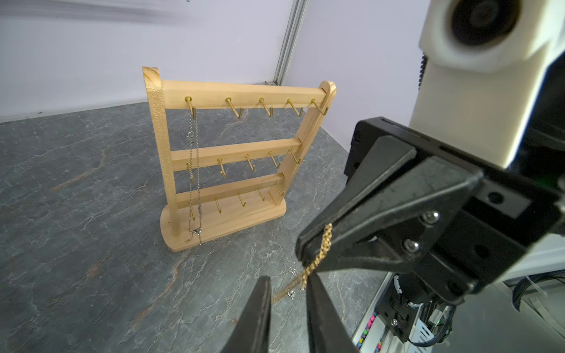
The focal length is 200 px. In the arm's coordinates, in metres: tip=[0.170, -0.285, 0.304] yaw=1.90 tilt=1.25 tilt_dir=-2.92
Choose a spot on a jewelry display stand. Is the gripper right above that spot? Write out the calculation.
Jewelry display stand: pixel (238, 91)
Where the gripper would land: (285, 286)
Error right in the image ≈ -0.050 m
Error up in the image ≈ 0.183 m
Image right, in the arm's axes = (cos(yaw), sin(yaw)) = (cos(1.90), sin(1.90)) = (-0.323, 0.946)
Image up, in the arm's axes = (-sin(yaw), cos(yaw)) = (-0.946, -0.323)
Move = error right × image right + error up × image up = -0.050 × (-0.323, 0.946) + 0.183 × (-0.946, -0.323) = (-0.157, -0.106) m
Goal = tip + move = (0.170, -0.285) + (-0.157, -0.106) = (0.013, -0.391) m
Length of the move = √((-0.157)² + (-0.106)²) = 0.189 m
Lined up (within 0.02 m)? 0.189 ≥ 0.02, so no
